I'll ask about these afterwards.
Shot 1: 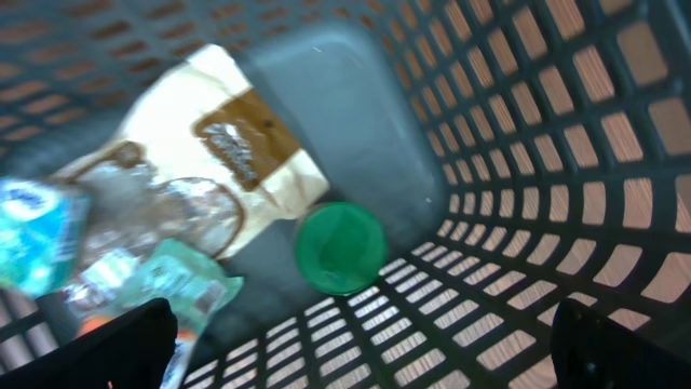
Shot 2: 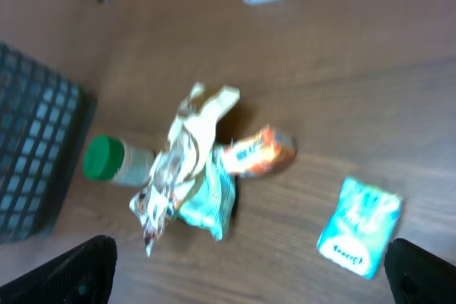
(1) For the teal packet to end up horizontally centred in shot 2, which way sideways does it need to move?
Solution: Left.
